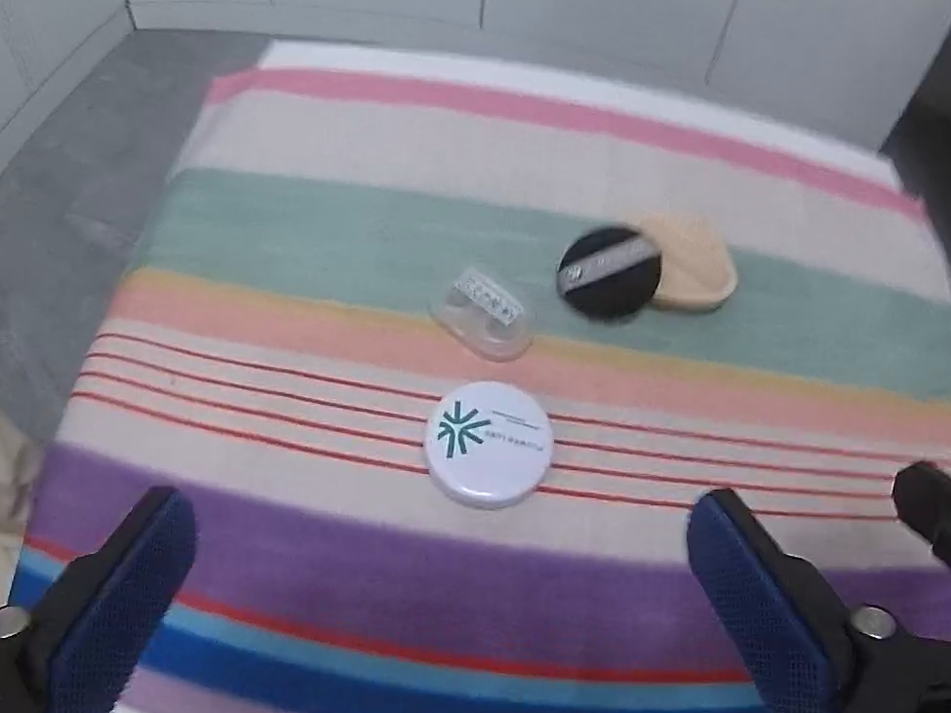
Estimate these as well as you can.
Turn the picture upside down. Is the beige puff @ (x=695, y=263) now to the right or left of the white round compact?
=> left
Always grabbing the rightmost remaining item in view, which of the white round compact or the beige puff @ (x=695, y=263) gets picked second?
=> the white round compact
